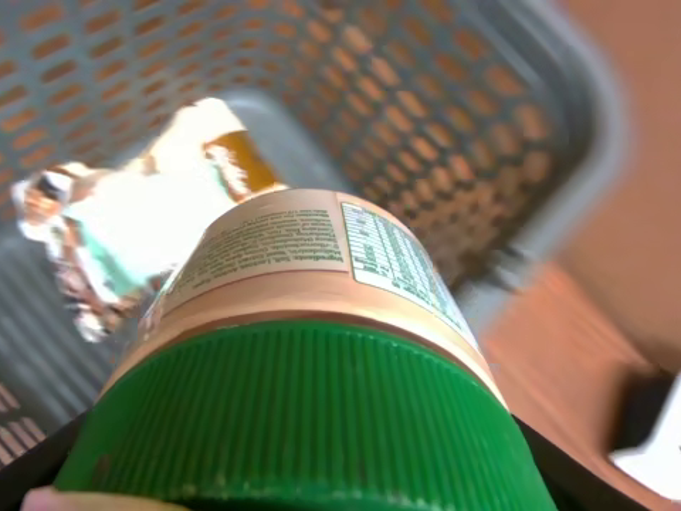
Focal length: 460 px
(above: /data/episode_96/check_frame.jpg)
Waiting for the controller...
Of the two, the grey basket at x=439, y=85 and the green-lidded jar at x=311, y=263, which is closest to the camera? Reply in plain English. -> The green-lidded jar, it seems.
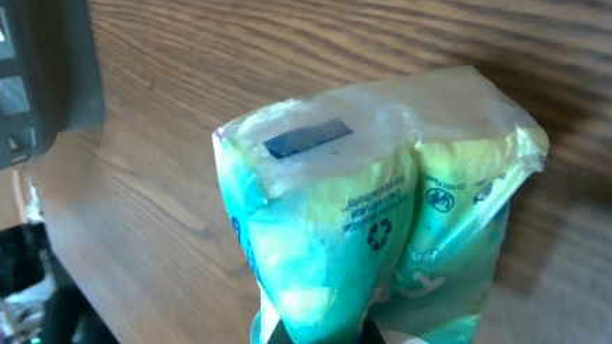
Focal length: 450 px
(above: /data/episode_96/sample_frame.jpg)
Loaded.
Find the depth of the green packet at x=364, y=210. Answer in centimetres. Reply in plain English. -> 7.0 centimetres from the camera.
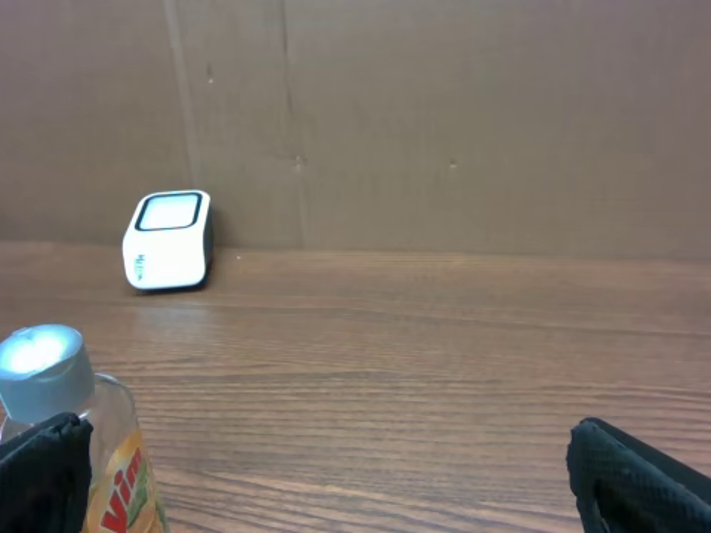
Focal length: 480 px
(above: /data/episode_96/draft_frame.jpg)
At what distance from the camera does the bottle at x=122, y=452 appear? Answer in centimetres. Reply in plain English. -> The depth is 19.4 centimetres.
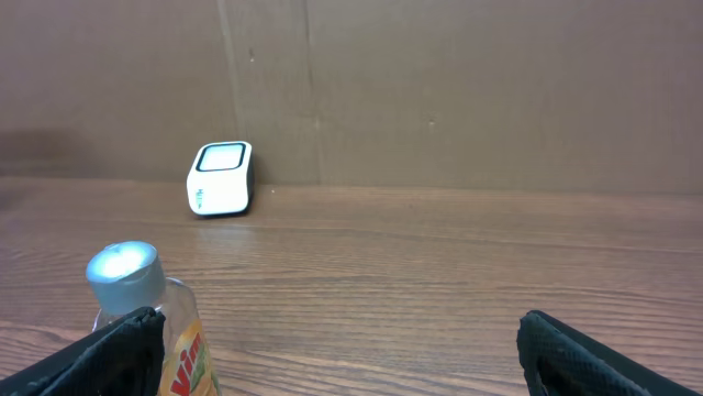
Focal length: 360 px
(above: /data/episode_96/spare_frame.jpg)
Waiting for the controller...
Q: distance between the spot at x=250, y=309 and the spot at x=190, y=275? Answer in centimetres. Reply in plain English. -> ~10.6 centimetres
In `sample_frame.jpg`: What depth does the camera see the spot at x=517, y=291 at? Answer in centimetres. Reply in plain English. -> Looks like 11.5 centimetres.
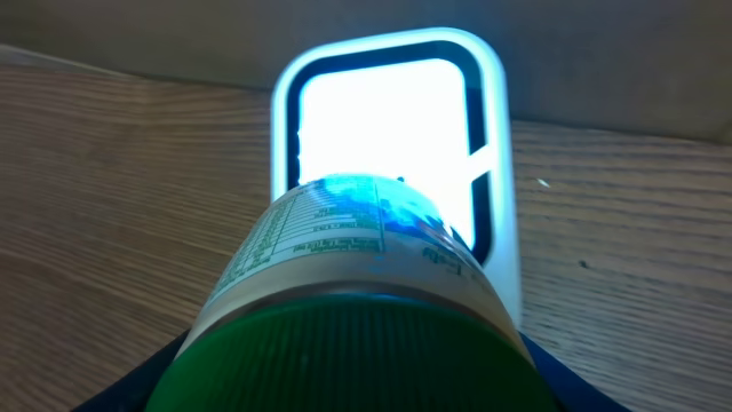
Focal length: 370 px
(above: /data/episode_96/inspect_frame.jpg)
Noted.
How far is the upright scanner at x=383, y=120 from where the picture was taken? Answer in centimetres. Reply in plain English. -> Around 14.3 centimetres.
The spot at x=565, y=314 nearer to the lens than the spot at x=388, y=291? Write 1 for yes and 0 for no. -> 0
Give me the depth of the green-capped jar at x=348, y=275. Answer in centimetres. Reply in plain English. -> I'd estimate 6.5 centimetres.
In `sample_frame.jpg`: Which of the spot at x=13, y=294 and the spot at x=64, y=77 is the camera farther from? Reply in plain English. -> The spot at x=13, y=294.
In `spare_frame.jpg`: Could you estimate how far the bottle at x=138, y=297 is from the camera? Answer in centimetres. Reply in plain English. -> The bottle at x=138, y=297 sits about 17.3 centimetres away.
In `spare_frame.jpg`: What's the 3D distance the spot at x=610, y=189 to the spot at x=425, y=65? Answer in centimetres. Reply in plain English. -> Looks like 36.3 centimetres.
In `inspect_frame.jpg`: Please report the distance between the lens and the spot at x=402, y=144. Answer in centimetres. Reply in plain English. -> 14.1 centimetres.
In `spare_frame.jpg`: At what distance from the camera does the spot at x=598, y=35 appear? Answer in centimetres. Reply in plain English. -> 49.0 centimetres from the camera.
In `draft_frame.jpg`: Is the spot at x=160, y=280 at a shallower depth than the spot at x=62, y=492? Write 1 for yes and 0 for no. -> 0
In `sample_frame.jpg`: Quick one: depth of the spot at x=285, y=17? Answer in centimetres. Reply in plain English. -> Maybe 15.2 centimetres.
